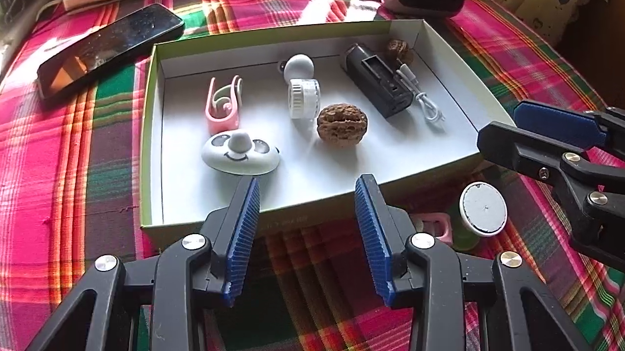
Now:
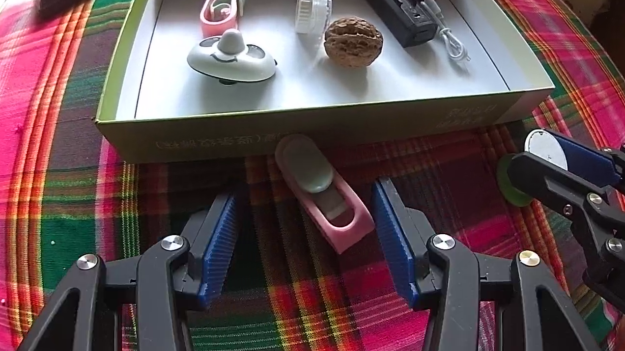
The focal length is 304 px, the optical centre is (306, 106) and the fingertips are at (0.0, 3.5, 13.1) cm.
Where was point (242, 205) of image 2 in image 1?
[269, 276]
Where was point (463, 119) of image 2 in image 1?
[442, 178]
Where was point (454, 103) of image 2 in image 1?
[433, 172]
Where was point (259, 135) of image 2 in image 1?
[277, 222]
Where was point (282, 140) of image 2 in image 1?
[296, 224]
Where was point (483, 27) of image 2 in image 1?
[454, 84]
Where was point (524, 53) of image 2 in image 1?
[493, 104]
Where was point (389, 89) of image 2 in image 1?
[376, 161]
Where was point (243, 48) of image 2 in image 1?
[251, 145]
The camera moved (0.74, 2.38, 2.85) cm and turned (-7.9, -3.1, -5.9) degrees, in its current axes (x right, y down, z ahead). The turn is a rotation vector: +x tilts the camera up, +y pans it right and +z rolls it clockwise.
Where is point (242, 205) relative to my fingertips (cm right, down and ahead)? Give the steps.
Match in image 1: (269, 276)
Lens distortion: too large to triangulate
Depth ~ 12.0 cm
Right of the camera ~ -2.6 cm
Down from the camera ~ 4.1 cm
Offset = (right, down, depth) - fingertips = (-2.6, 4.1, 12.0) - (0.0, 3.5, 13.1) = (-2.6, 0.6, -1.1) cm
Would the fingertips close on that exact spot? maybe
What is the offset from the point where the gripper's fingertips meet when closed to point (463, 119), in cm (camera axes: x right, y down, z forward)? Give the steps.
Match in image 1: (442, 178)
Lens distortion: too large to triangulate
Depth ~ 14.1 cm
Right of the camera ~ 8.1 cm
Down from the camera ~ 0.6 cm
Offset = (right, down, depth) - fingertips = (8.1, 0.6, 14.1) - (0.0, 3.5, 13.1) = (8.1, -2.9, 1.0) cm
Would the fingertips close on that exact spot? no
